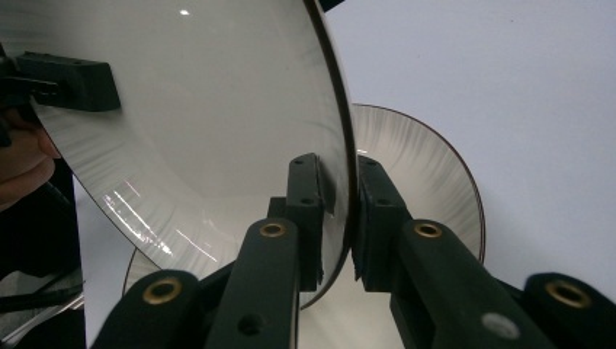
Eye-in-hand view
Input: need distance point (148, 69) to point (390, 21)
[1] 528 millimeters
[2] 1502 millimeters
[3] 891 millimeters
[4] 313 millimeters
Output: [4] 313 millimeters
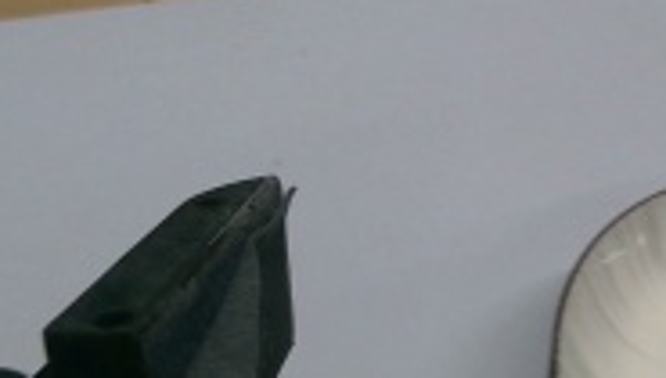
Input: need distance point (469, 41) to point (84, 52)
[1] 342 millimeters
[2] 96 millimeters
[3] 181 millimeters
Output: [3] 181 millimeters
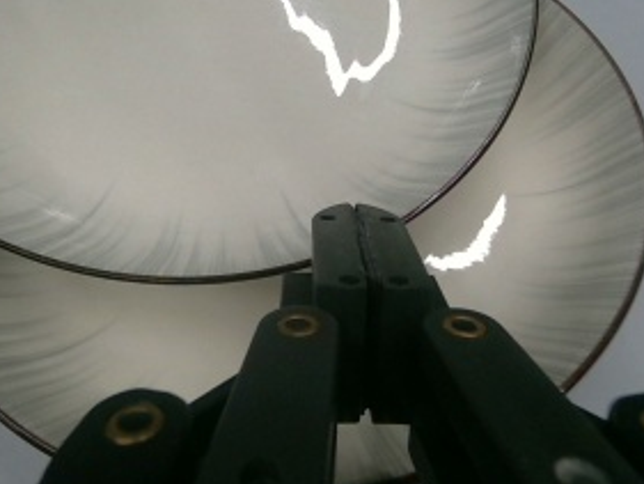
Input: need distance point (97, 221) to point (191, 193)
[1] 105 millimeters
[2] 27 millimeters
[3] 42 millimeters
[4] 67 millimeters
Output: [2] 27 millimeters
